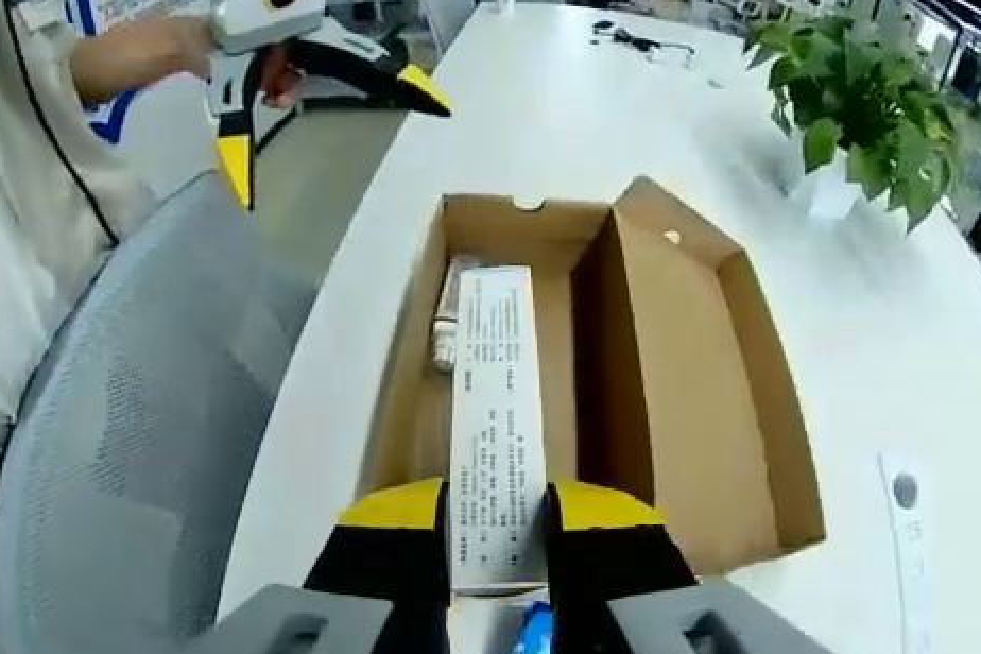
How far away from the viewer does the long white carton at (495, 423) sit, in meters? ~0.131 meters.
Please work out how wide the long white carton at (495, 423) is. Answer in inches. ~1.1 inches.
